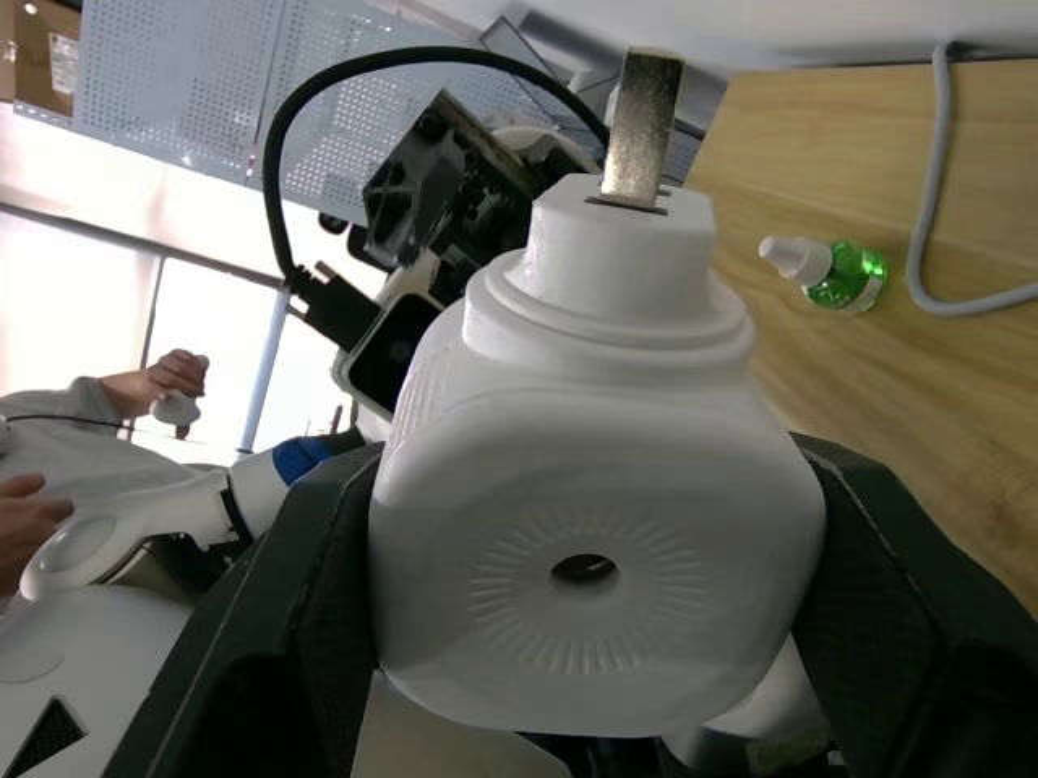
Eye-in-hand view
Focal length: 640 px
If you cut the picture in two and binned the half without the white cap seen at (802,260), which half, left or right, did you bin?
left
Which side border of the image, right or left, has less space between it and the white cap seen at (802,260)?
right
